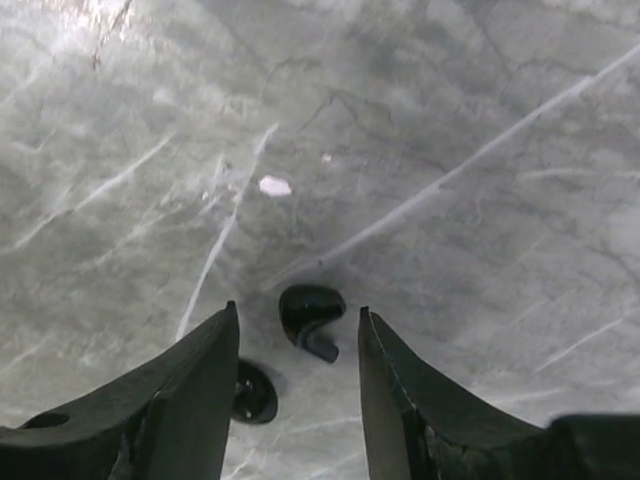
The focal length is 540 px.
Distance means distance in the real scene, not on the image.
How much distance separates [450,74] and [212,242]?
7.5cm

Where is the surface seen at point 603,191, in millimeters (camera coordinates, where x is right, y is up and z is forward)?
(75, 13, 144)

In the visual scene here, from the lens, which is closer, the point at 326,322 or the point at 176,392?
the point at 176,392

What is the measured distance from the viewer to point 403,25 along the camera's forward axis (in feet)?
0.399

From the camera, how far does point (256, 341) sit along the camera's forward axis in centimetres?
16.6

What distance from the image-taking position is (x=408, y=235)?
0.489 ft

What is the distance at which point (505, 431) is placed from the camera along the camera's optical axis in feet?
0.227

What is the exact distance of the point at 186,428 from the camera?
0.092 metres

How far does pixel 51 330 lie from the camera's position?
162 mm

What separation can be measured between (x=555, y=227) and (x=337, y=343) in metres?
0.071

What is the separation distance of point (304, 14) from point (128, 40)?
40 millimetres

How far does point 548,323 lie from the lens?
16.6cm

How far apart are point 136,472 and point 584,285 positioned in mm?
137

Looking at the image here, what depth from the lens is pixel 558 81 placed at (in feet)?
0.423

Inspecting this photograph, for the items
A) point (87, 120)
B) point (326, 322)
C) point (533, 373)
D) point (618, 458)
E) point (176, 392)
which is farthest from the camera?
point (533, 373)

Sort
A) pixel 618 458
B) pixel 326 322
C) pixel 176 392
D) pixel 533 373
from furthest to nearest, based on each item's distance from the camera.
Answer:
1. pixel 533 373
2. pixel 326 322
3. pixel 176 392
4. pixel 618 458

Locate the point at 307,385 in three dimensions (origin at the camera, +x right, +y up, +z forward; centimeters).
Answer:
(-0.4, -4.8, 17.6)

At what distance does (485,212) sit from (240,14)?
0.260 feet

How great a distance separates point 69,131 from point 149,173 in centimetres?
2.1

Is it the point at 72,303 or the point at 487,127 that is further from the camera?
the point at 72,303

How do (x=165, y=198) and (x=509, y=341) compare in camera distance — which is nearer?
(x=165, y=198)

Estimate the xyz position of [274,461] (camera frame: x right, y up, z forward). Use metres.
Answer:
(-0.017, -0.081, 0.195)

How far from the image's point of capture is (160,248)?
14.9cm
